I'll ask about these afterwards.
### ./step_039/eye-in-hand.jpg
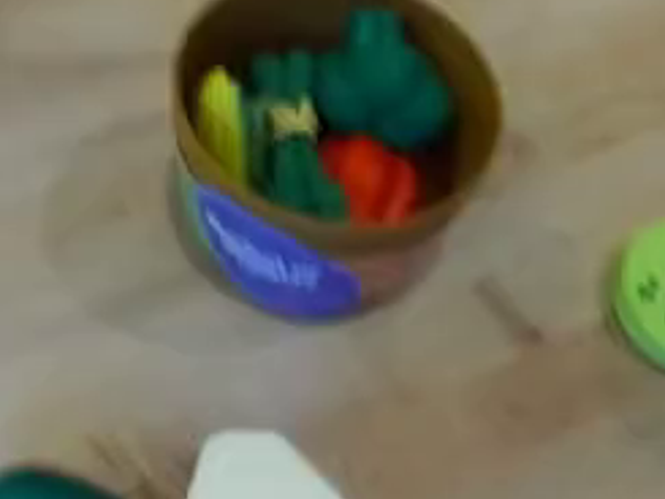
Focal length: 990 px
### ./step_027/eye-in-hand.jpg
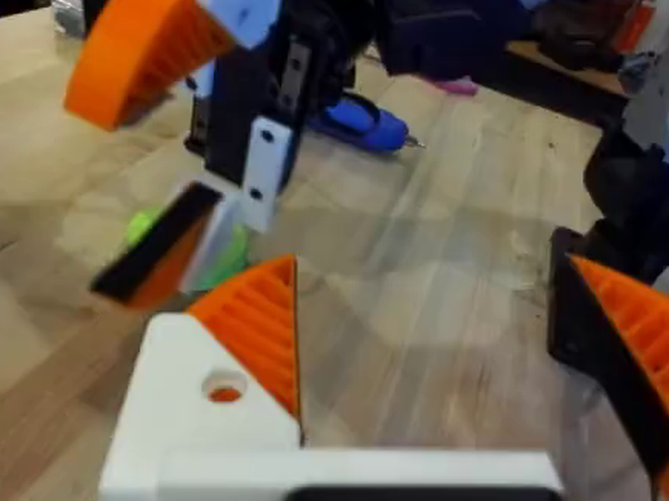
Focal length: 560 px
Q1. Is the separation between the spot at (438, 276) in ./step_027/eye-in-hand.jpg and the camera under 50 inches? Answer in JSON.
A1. {"result": true}

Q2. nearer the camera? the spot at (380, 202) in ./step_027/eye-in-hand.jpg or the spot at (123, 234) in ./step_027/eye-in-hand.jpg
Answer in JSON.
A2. {"result": "spot at (123, 234) in ./step_027/eye-in-hand.jpg"}

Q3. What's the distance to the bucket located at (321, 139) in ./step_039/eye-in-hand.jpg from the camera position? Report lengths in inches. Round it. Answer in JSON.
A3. {"result_in": 18}

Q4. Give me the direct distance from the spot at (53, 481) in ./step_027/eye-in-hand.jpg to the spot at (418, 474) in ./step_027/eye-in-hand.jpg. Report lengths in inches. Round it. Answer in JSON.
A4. {"result_in": 10}

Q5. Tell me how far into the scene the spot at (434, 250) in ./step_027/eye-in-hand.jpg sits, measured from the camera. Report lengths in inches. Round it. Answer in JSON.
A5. {"result_in": 20}

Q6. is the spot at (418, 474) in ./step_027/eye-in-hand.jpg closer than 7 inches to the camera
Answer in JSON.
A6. {"result": true}

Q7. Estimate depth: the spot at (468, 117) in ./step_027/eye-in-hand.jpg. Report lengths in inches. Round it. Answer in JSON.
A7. {"result_in": 32}

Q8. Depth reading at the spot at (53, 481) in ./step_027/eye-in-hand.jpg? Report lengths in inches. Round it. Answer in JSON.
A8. {"result_in": 10}

